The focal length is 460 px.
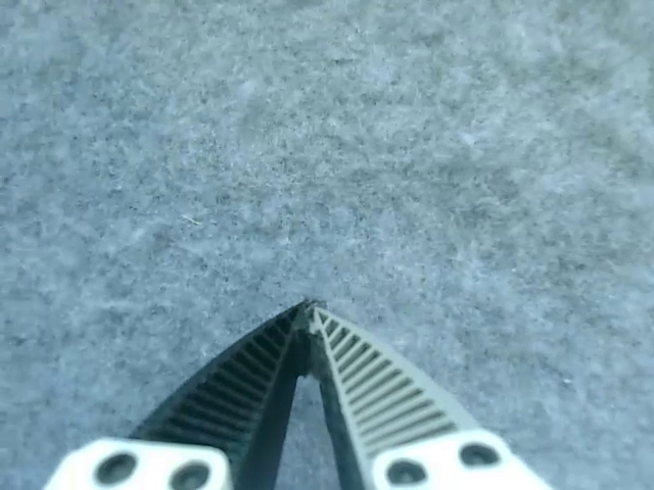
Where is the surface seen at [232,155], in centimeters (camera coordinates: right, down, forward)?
(-3.0, -2.9, 14.7)

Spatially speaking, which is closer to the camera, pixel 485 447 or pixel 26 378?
pixel 485 447

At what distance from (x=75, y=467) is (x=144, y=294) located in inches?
3.07

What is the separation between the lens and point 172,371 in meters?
0.14

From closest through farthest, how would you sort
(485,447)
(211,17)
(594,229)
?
(485,447) < (594,229) < (211,17)

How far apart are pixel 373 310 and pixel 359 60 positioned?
0.257ft

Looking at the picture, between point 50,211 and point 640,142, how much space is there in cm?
18.4

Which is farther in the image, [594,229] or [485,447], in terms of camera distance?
[594,229]

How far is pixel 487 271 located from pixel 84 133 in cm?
13.7

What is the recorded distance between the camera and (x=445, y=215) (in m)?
0.14

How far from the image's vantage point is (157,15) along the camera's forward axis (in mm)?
156

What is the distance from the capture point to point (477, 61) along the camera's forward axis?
14.1cm

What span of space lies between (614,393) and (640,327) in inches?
0.78

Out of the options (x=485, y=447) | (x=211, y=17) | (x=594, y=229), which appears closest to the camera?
(x=485, y=447)

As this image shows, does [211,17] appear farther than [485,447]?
Yes

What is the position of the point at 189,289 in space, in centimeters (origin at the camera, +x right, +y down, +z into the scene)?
(-4.3, 1.4, 14.5)

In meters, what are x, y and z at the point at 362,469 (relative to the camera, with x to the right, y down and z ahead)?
(0.006, 0.038, 0.078)

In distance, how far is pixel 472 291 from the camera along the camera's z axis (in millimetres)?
135

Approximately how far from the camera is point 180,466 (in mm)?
73

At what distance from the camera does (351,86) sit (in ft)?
0.48

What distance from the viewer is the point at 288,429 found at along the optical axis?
13.8cm

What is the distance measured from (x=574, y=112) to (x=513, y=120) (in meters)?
0.02

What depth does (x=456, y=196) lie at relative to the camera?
0.14 meters
